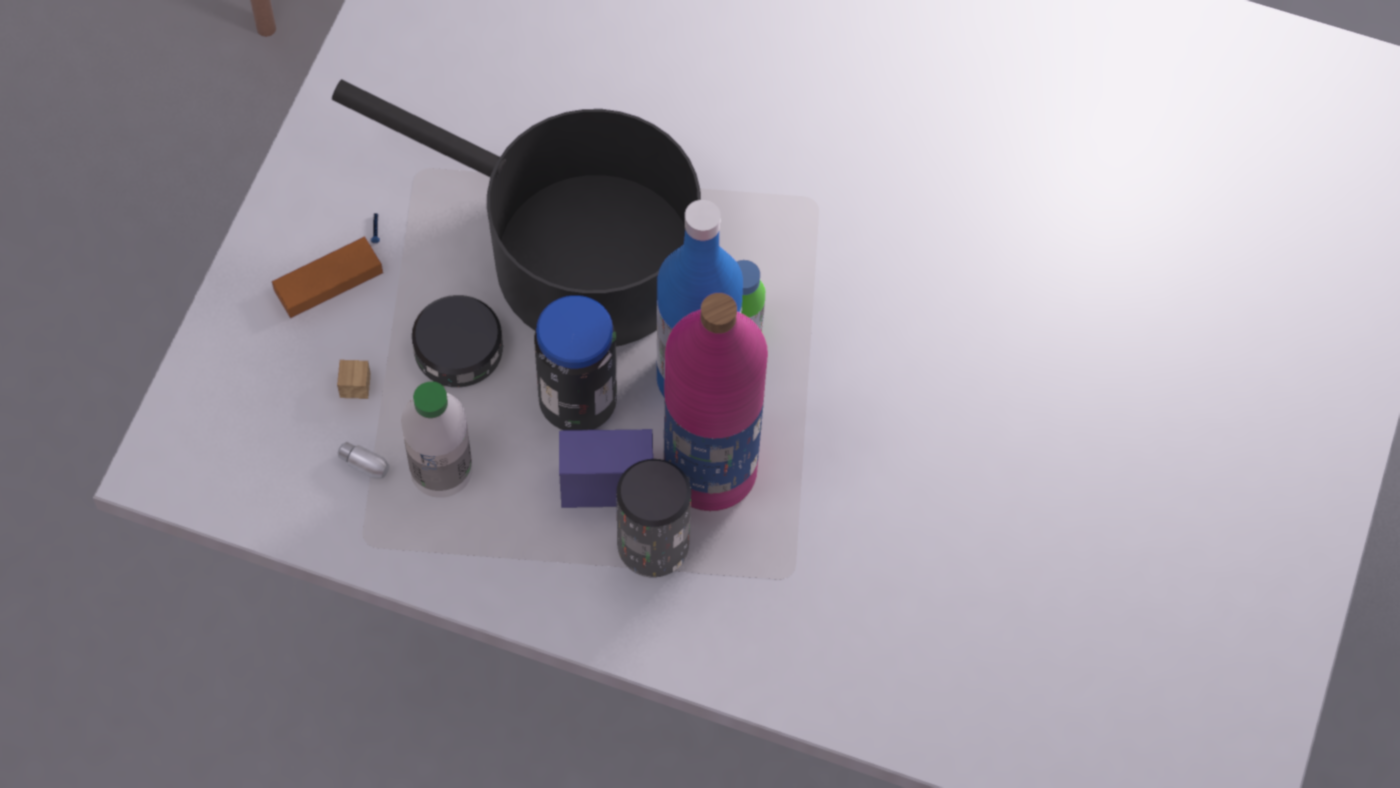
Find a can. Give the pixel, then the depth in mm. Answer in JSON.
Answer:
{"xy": [653, 517], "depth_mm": 2361}

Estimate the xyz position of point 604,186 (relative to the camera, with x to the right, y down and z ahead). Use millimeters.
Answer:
(-94, -203, 2649)

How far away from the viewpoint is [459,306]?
8.366 ft

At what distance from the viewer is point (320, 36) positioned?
3829 millimetres

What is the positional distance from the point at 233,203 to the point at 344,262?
1.164 metres

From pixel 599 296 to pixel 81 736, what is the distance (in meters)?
1.223

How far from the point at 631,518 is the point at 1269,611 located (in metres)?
0.595

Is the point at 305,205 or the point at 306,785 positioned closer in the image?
the point at 305,205

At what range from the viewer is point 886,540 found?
2489mm

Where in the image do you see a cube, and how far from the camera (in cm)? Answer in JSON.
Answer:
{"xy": [354, 379], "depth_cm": 252.3}

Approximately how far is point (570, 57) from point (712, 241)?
48.3 cm

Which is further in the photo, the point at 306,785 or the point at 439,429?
the point at 306,785

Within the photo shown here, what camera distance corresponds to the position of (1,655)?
11.156ft

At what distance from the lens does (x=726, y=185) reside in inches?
104.61

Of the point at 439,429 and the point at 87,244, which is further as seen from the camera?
the point at 87,244

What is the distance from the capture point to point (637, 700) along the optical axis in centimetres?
339.0

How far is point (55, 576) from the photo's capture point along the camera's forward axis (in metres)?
3.450

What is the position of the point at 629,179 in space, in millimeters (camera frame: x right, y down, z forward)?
(-69, -211, 2651)

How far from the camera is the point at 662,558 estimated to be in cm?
242.6
